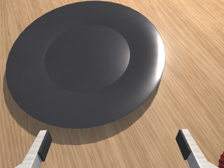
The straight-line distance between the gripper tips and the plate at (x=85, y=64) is 12.3 cm.
